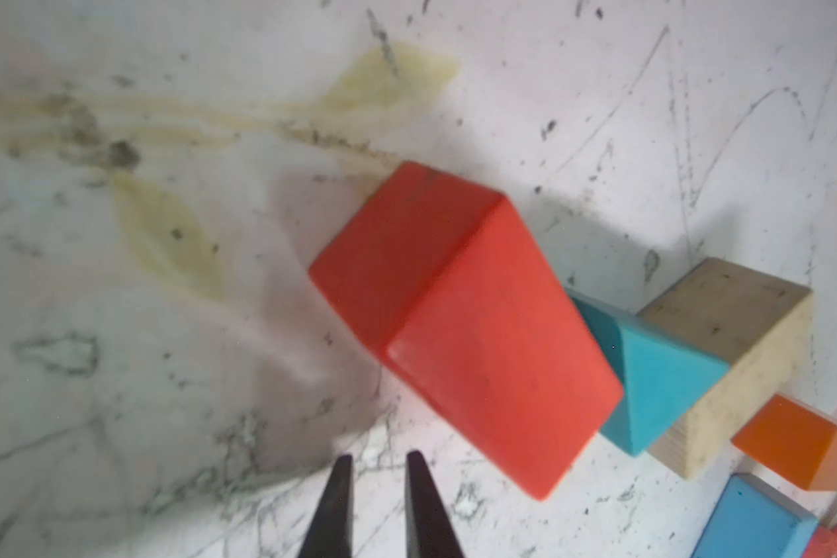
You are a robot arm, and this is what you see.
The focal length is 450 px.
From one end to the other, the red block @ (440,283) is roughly 6.4 cm.
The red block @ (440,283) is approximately 2.8 cm in width.
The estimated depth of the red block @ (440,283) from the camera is 6.3 cm.
